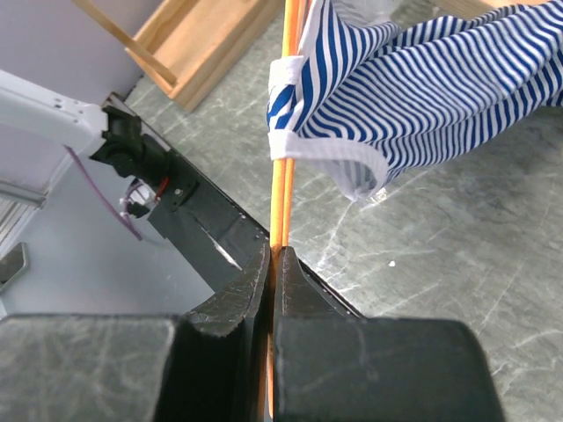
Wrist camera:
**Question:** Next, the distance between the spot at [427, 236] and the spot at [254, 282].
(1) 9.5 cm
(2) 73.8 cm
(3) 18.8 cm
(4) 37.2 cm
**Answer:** (4) 37.2 cm

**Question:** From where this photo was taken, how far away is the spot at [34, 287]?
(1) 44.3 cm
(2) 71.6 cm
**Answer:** (2) 71.6 cm

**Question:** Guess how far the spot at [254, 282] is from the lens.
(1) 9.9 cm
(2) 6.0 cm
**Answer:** (1) 9.9 cm

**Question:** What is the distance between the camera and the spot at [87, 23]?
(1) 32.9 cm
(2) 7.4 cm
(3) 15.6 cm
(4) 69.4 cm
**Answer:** (4) 69.4 cm

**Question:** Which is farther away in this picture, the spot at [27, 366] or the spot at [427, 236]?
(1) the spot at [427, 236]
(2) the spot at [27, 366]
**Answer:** (1) the spot at [427, 236]

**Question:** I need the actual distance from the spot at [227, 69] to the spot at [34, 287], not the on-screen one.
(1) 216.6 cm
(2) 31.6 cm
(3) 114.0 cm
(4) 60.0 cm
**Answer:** (4) 60.0 cm

